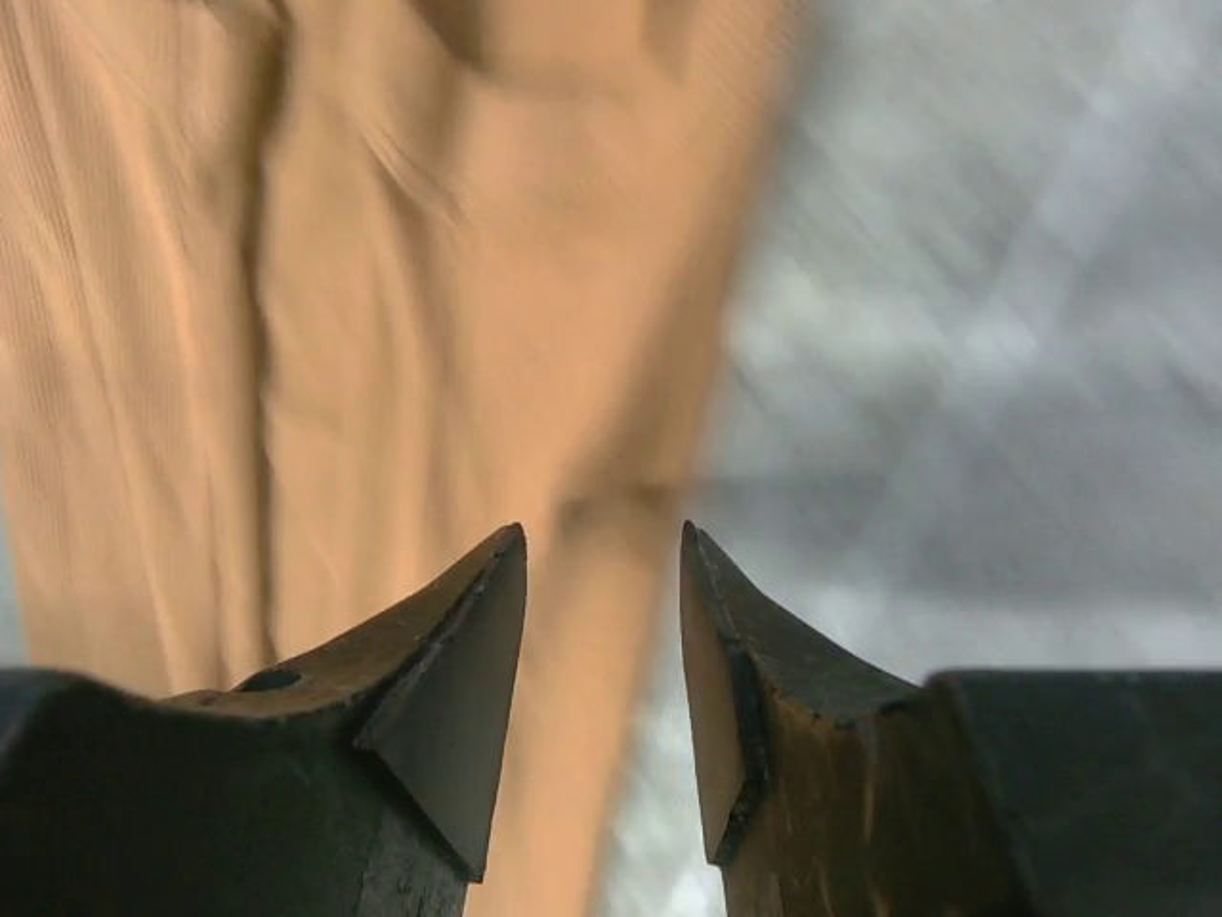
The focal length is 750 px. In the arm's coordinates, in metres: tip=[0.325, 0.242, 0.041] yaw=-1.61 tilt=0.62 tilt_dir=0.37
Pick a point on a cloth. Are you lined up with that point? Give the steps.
Cloth: pixel (367, 272)
Going straight down, the gripper lands at: (634, 501)
Gap right in the image ≈ -0.063 m
Gap up in the image ≈ 0.051 m
Image right, in the arm's axes = (cos(yaw), sin(yaw)) = (cos(-1.61), sin(-1.61)) = (-0.039, -0.999)
Image up, in the arm's axes = (-sin(yaw), cos(yaw)) = (0.999, -0.039)
Move = gap right × image right + gap up × image up = -0.063 × (-0.039, -0.999) + 0.051 × (0.999, -0.039) = (0.053, 0.061) m
Target = tip + move = (0.325, 0.242) + (0.053, 0.061) = (0.378, 0.303) m
Distance to move = √(0.053² + 0.061²) = 0.081 m
Lined up (within 0.02 m)? 0.081 ≥ 0.02, so no
